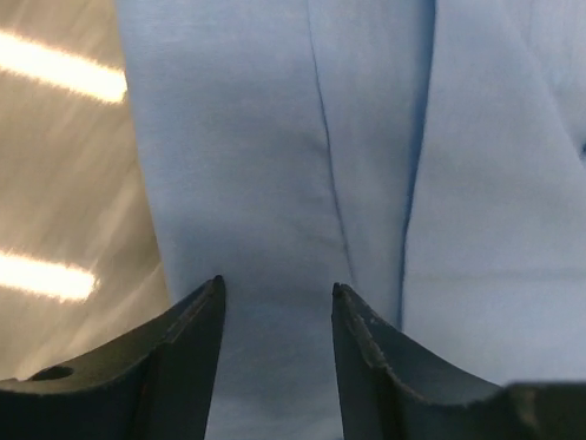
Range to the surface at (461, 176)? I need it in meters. 0.16 m
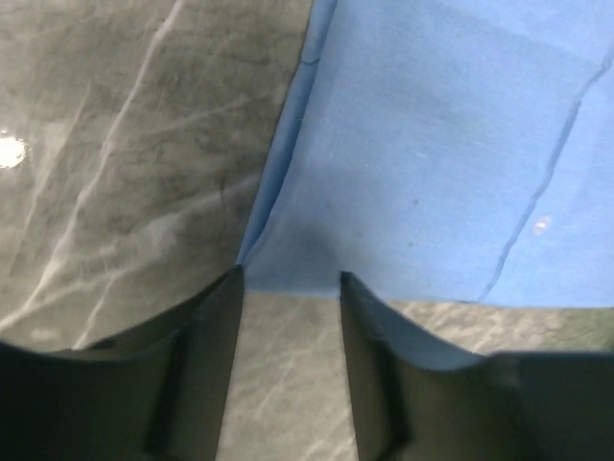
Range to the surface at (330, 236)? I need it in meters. 0.16 m
